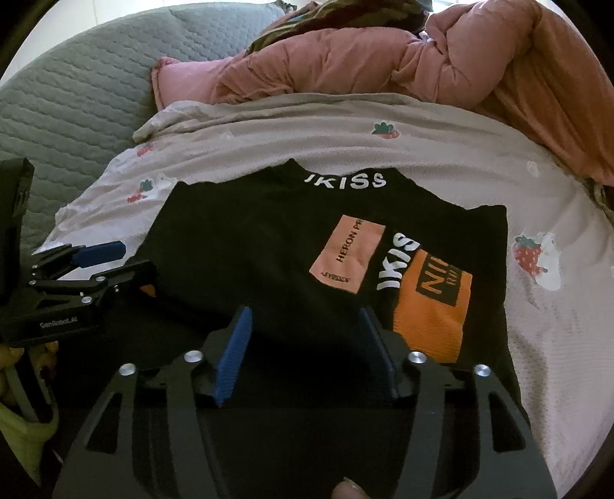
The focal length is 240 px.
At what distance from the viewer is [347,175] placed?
259mm

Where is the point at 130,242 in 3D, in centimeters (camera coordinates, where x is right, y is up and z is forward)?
(-23.3, 1.3, 25.2)

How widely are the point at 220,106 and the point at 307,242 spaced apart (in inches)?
20.44

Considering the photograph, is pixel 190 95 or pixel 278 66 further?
pixel 190 95

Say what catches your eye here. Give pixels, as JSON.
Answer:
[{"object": "grey-green quilted cover", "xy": [77, 95]}]

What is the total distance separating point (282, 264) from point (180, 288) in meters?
0.087

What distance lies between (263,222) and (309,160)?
130mm

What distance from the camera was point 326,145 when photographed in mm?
326

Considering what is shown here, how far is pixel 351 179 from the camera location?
0.253 metres

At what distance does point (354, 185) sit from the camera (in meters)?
0.248

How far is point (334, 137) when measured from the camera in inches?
12.93

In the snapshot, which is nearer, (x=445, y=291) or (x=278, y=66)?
(x=445, y=291)

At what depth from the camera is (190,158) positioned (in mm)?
383

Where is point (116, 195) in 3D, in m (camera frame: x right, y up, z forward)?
(-0.379, 0.115, 0.351)

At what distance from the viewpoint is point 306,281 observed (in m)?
0.168

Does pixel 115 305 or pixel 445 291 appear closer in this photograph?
pixel 445 291

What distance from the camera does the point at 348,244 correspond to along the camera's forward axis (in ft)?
0.625

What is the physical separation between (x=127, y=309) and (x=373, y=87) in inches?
21.69
